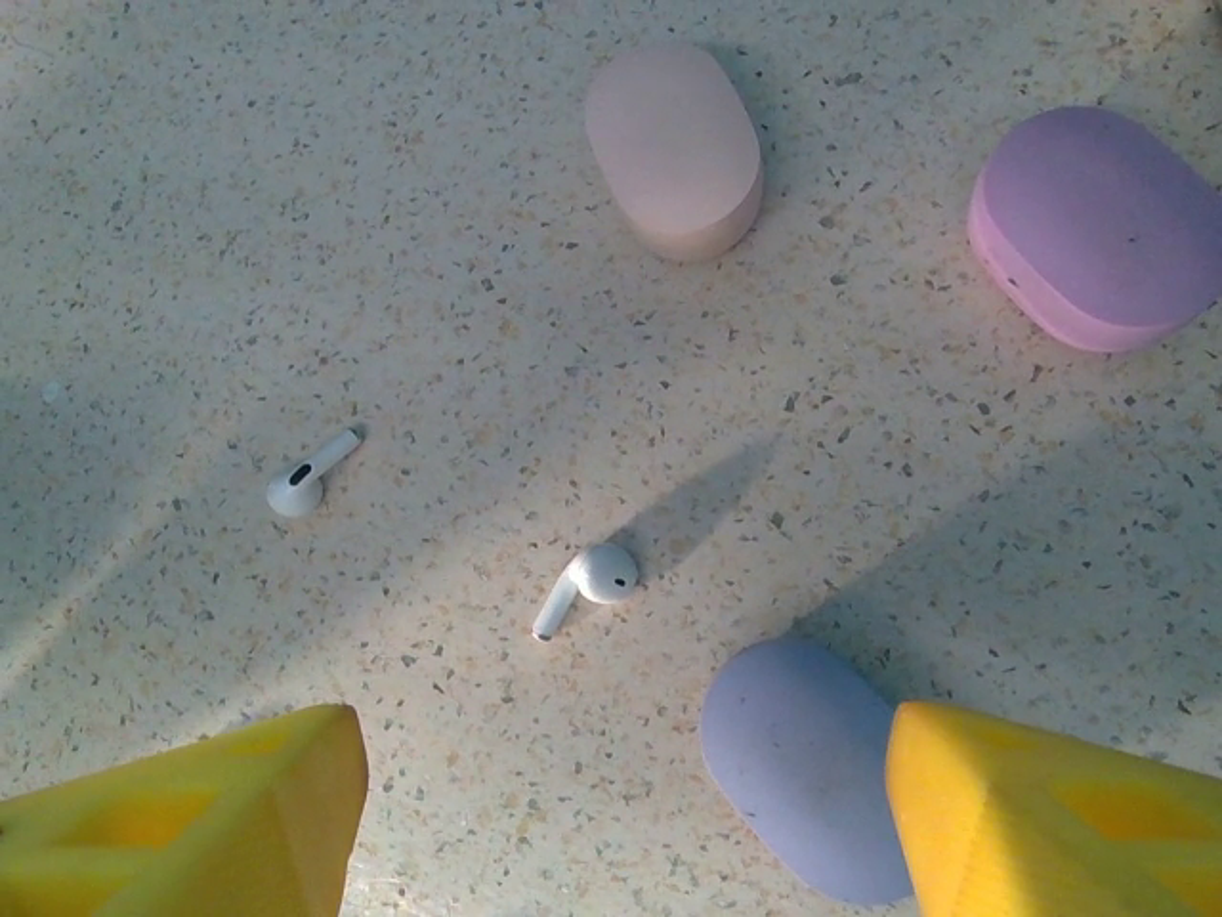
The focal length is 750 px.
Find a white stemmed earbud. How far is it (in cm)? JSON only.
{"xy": [600, 574], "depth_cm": 19.3}
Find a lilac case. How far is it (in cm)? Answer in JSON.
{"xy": [1093, 224], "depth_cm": 16.6}
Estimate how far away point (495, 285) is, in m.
0.228
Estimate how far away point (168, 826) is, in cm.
7.2
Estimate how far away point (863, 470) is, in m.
0.193
